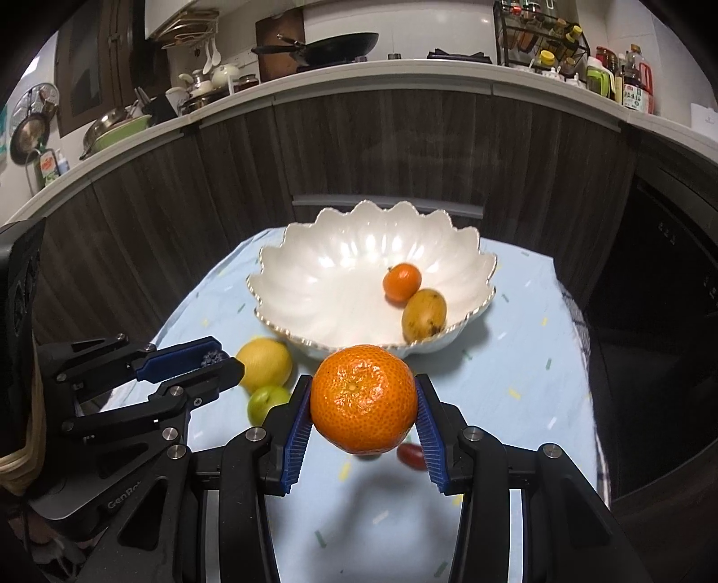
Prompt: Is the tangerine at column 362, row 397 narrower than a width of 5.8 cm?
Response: yep

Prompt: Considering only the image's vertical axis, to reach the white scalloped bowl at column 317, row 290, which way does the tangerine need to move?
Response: up

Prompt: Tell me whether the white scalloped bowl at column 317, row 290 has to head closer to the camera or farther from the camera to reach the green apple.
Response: closer

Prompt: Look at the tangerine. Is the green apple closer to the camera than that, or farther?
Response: farther

